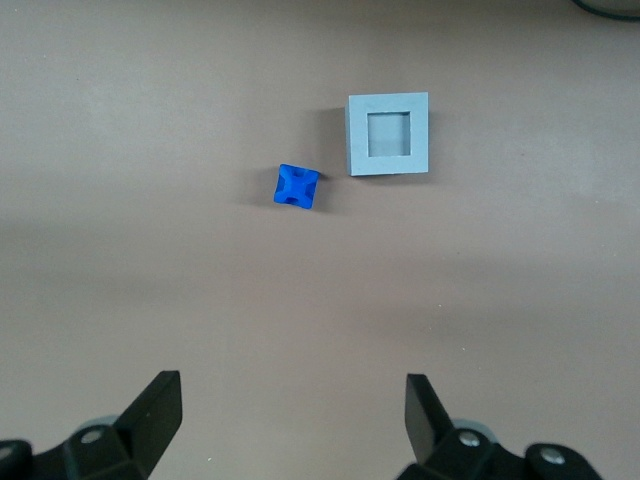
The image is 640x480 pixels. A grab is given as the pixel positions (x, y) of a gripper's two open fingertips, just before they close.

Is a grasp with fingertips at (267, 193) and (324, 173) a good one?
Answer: Yes

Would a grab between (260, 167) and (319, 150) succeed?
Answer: No

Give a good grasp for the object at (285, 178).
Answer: [[270, 180], [323, 191]]

